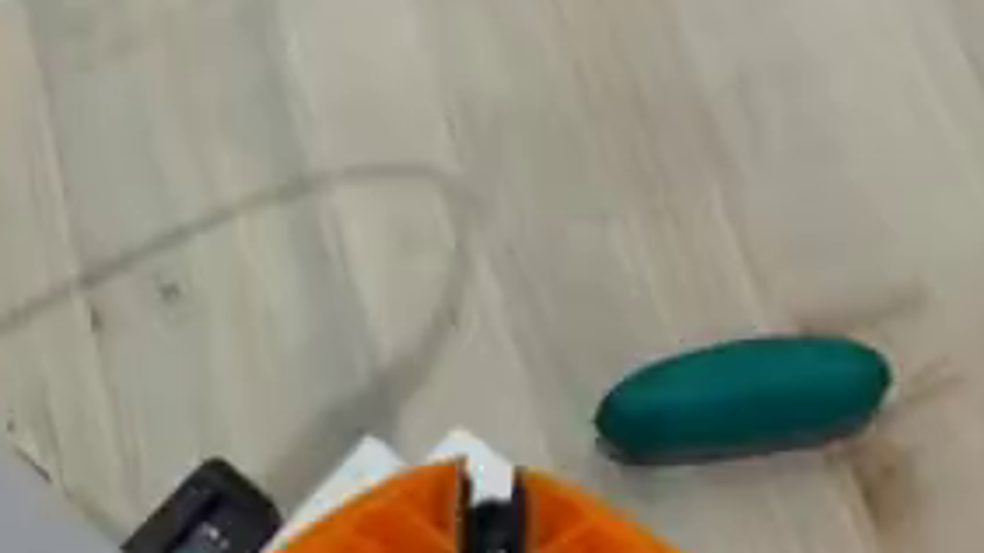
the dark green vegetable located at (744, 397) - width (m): 0.038
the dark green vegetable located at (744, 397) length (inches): 3.6
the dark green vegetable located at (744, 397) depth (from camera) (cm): 39.5
